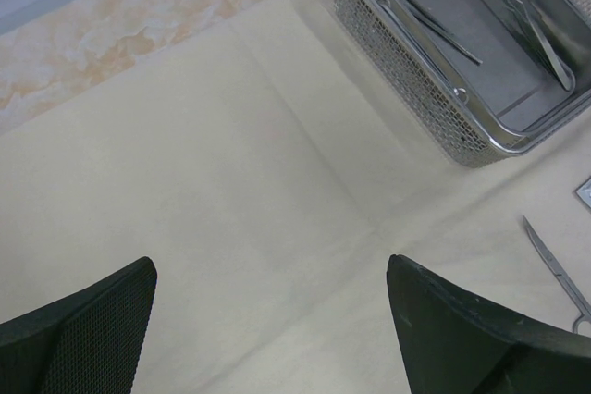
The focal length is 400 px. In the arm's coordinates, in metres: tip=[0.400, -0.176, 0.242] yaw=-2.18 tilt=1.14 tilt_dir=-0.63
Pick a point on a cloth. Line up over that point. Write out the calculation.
Cloth: pixel (230, 165)
Where the gripper would land: (259, 300)
Gap right in the image ≈ -0.030 m
Gap up in the image ≈ 0.128 m
Image right, in the arm's axes = (cos(yaw), sin(yaw)) = (cos(-2.18), sin(-2.18)) = (-0.572, -0.820)
Image up, in the arm's axes = (-sin(yaw), cos(yaw)) = (0.820, -0.572)
Move = gap right × image right + gap up × image up = -0.030 × (-0.572, -0.820) + 0.128 × (0.820, -0.572) = (0.122, -0.049) m
Target = tip + move = (0.400, -0.176) + (0.122, -0.049) = (0.522, -0.225) m
Length of the move = √(0.122² + (-0.049)²) = 0.131 m
Lined up before the move (within 0.02 m)? 0.131 ≥ 0.02, so no
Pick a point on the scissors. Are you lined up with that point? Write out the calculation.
Scissors: pixel (589, 311)
Where the gripper would land: (259, 300)
Gap right in the image ≈ 0.316 m
Gap up in the image ≈ -0.007 m
Image right, in the arm's axes = (cos(yaw), sin(yaw)) = (cos(-2.18), sin(-2.18)) = (-0.572, -0.820)
Image up, in the arm's axes = (-sin(yaw), cos(yaw)) = (0.820, -0.572)
Move = gap right × image right + gap up × image up = 0.316 × (-0.572, -0.820) + (-0.007) × (0.820, -0.572) = (-0.186, -0.255) m
Target = tip + move = (0.400, -0.176) + (-0.186, -0.255) = (0.214, -0.431) m
Length of the move = √((-0.186)² + (-0.255)²) = 0.316 m
Lined up (within 0.02 m)? 0.316 ≥ 0.02, so no
